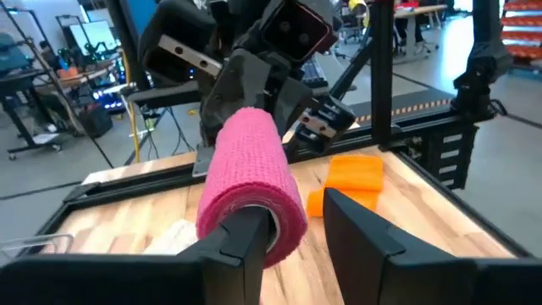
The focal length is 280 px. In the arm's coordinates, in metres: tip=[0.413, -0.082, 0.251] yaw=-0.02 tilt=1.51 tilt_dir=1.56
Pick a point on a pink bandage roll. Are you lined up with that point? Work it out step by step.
Pink bandage roll: at (250, 183)
Where the gripper would land, going straight down: (298, 203)
Gap right in the image ≈ -0.016 m
Gap up in the image ≈ -0.009 m, after correcting for the viewing angle (in raw pixels, the point is above the landing spot)
Image right, in the arm's axes = (cos(yaw), sin(yaw)) = (cos(-0.02), sin(-0.02)) = (1.000, -0.020)
Image up, in the arm's axes = (-sin(yaw), cos(yaw)) = (0.020, 1.000)
Move = gap right × image right + gap up × image up = -0.016 × (1.000, -0.020) + (-0.009) × (0.020, 1.000) = (-0.016, -0.009) m
Goal = tip + move = (0.413, -0.082) + (-0.016, -0.009) = (0.397, -0.091) m
Distance to move = √((-0.016)² + (-0.009)²) = 0.018 m
Lined up (within 0.02 m)? 0.018 < 0.02, so yes
